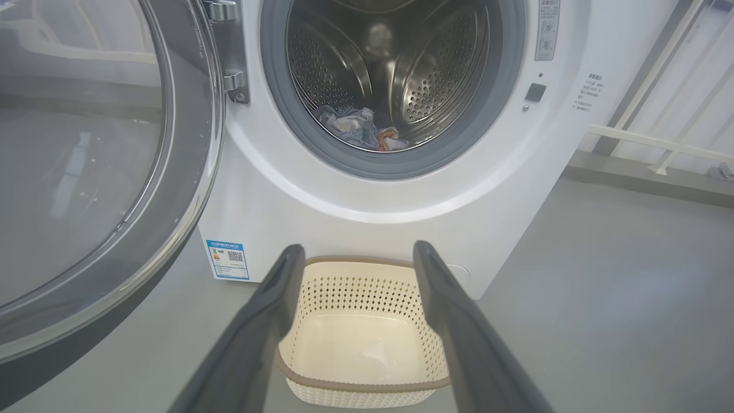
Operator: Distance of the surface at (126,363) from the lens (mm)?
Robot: About 439mm from the camera.
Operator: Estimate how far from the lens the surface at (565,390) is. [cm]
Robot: Approximately 49.0cm.
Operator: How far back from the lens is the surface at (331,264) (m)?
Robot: The surface at (331,264) sits about 0.508m away.
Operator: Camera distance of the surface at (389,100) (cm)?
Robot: Estimated at 66.8cm.
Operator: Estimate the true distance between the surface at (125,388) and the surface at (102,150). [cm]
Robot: Straight line: 41.8cm.
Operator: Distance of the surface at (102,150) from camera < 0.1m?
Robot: nope
